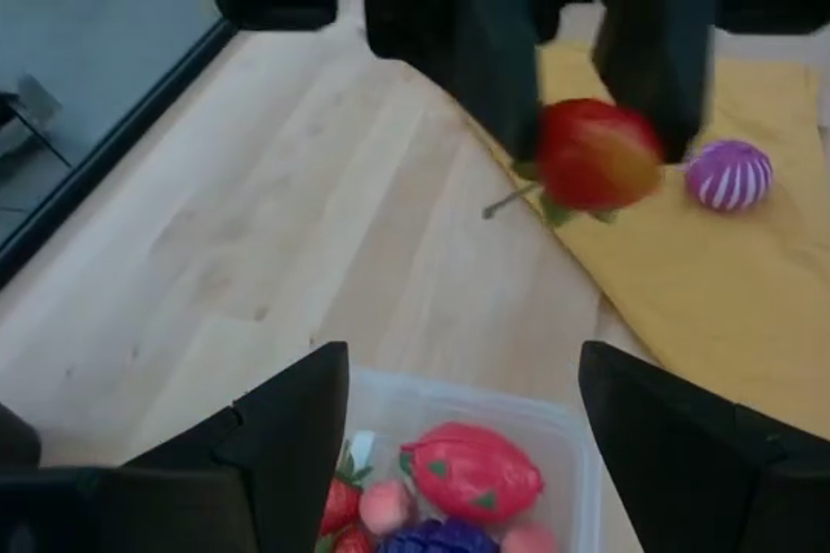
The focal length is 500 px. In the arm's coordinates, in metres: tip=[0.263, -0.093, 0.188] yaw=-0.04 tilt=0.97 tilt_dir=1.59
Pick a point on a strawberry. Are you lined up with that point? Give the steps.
Strawberry: pixel (346, 483)
Where the gripper would land if lowered straight down: (477, 510)
Gap right in the picture: about -0.072 m
Gap up in the picture: about 0.021 m
Picture right, in the arm's axes = (cos(yaw), sin(yaw)) = (cos(-0.04), sin(-0.04)) = (0.999, -0.040)
Picture up, in the arm's axes = (-sin(yaw), cos(yaw)) = (0.040, 0.999)
Move = gap right * picture right + gap up * picture up = -0.072 * (0.999, -0.040) + 0.021 * (0.040, 0.999) = (-0.071, 0.024) m
New position = tip + move = (0.263, -0.093) + (-0.071, 0.024) = (0.192, -0.069) m
Distance to move = sqrt((-0.071)^2 + 0.024^2) = 0.075 m
Lined up (within 0.02 m)? 0.075 >= 0.02, so no
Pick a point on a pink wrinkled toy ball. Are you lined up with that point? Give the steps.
Pink wrinkled toy ball: pixel (729, 171)
Where the gripper would land if lowered straight down: (477, 510)
Gap right in the picture: about 0.190 m
Gap up in the picture: about 0.212 m
Picture right, in the arm's axes = (cos(yaw), sin(yaw)) = (cos(-0.04), sin(-0.04)) = (0.999, -0.040)
Picture up, in the arm's axes = (-sin(yaw), cos(yaw)) = (0.040, 0.999)
Move = gap right * picture right + gap up * picture up = 0.190 * (0.999, -0.040) + 0.212 * (0.040, 0.999) = (0.198, 0.204) m
New position = tip + move = (0.263, -0.093) + (0.198, 0.204) = (0.461, 0.111) m
Distance to move = sqrt(0.198^2 + 0.204^2) = 0.284 m
Lined up (within 0.02 m)? 0.284 >= 0.02, so no
